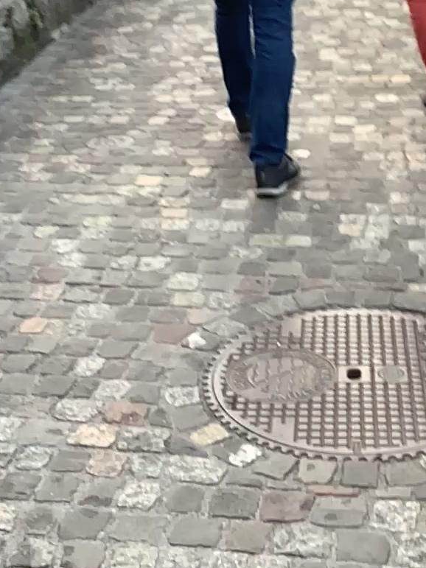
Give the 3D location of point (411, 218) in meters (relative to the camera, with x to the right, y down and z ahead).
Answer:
(0.63, -0.21, 3.74)

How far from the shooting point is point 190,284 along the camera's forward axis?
11.2 feet

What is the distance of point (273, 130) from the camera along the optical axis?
4069 mm

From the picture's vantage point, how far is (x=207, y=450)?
2.64 meters

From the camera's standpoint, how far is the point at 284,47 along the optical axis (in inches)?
159

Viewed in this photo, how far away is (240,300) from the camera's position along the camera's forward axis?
330 centimetres

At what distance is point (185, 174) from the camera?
13.9 ft

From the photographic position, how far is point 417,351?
9.78 ft

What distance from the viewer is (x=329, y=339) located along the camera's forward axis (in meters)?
3.06

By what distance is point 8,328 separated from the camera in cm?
323
